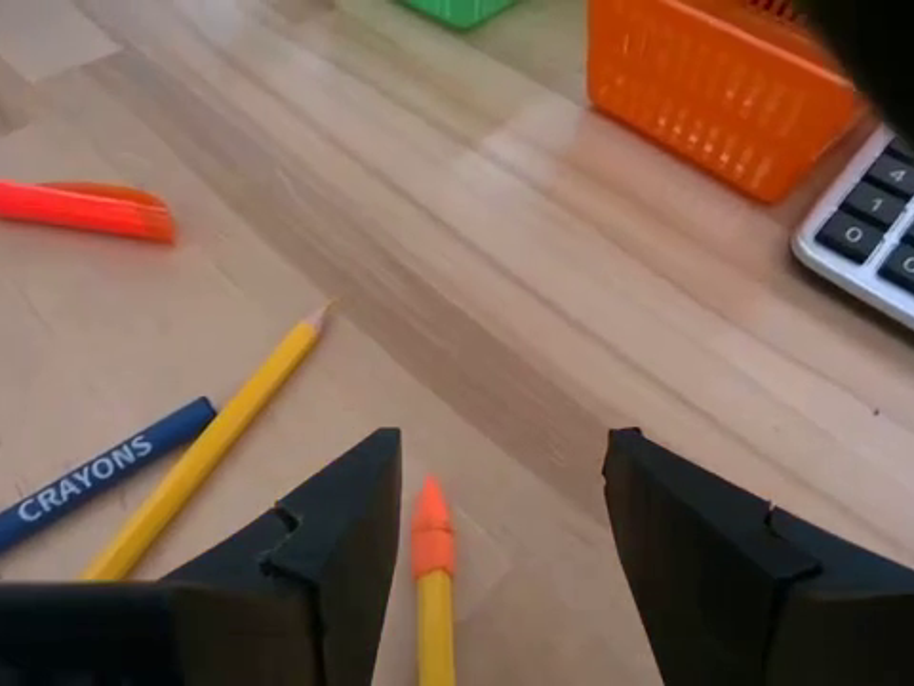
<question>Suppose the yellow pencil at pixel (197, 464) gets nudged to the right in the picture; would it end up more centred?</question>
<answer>yes</answer>
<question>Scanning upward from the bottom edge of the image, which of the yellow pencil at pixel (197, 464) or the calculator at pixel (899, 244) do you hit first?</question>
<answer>the yellow pencil</answer>
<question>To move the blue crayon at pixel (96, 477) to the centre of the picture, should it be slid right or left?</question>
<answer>right</answer>
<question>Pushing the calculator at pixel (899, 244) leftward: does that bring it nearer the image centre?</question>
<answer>yes</answer>
